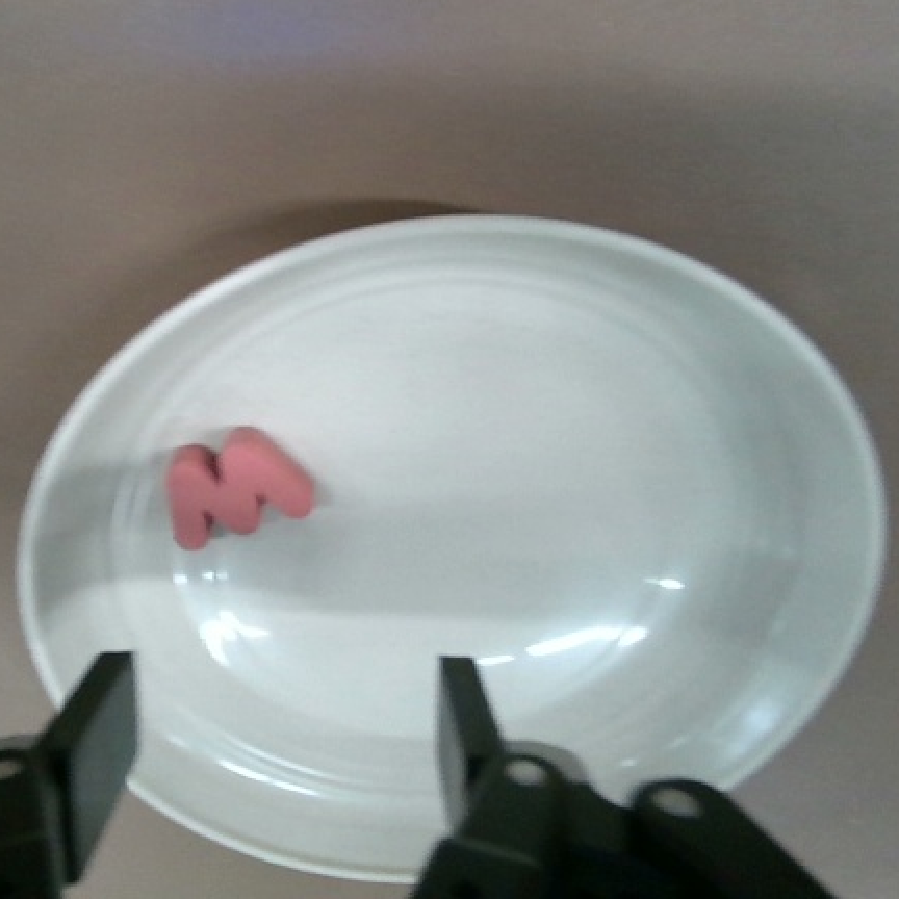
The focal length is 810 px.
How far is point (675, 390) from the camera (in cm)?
18.1
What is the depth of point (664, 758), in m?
0.22
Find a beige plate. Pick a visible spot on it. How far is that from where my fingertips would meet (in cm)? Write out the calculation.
Where the fingertips would meet: pixel (291, 696), depth ≈ 16.4 cm
Beige plate: pixel (610, 442), depth ≈ 18.9 cm
Forward = object depth - fingertip depth = 18.9 - 16.4 = 2.5 cm
Right of the fingertips ≈ 7.3 cm
Down from the fingertips ≈ -5.0 cm
Total distance = √(forward² + right² + down²) = √(2.5² + 7.3² + (-5.0)²) = 9.2 cm
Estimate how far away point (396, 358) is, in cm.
17.9
